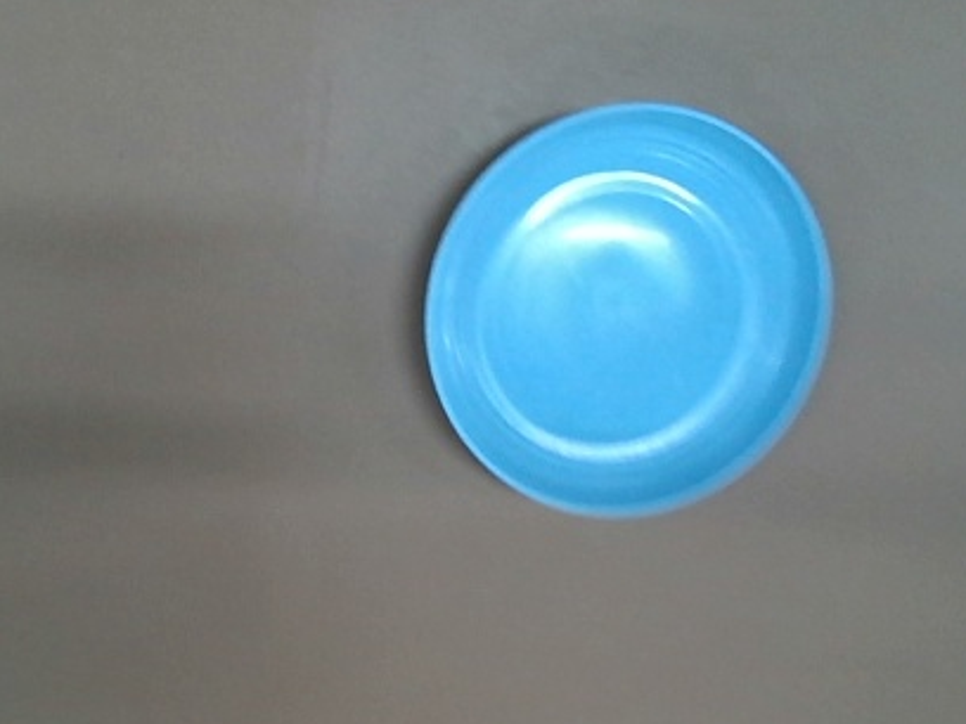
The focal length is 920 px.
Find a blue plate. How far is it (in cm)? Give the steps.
Location: (626, 308)
Edge pixels: (629, 105), (629, 514)
Size in pixels = 514 - 105 = 409 px
True size ~ 19.7 cm
Depth = focal length * true size / size in pixels = 920 * 19.7 / 409 = 44.3 cm
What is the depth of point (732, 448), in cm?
46.3
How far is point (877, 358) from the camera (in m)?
0.477
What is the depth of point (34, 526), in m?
0.460
